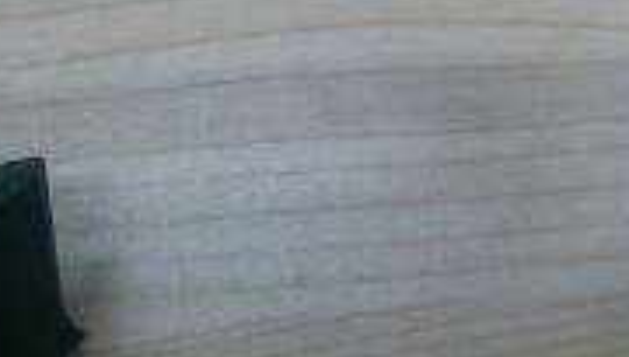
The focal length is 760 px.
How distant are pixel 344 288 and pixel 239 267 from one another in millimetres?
14

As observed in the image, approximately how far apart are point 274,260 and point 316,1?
0.138ft

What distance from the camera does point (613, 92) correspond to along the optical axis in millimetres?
110

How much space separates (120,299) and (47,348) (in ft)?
0.048

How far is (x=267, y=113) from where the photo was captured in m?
0.110

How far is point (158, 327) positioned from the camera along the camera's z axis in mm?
99

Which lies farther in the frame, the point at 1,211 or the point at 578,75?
the point at 578,75

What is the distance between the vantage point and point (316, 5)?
0.118 metres

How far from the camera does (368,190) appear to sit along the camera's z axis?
0.344 ft

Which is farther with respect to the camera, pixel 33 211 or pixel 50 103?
pixel 50 103

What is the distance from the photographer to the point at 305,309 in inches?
3.89

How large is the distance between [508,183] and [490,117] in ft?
0.035

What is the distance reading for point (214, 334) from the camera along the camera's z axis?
0.321 feet

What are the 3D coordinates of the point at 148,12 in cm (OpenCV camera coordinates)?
(-2.6, -2.6, 11.8)

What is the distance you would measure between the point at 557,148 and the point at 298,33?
4.2 cm

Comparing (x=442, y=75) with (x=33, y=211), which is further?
(x=442, y=75)

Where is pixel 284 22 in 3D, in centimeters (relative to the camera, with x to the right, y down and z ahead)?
(-0.4, -2.4, 11.7)

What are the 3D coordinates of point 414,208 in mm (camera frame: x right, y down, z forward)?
(14, 4, 104)

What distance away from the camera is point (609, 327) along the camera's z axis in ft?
0.315

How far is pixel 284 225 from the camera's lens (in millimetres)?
103
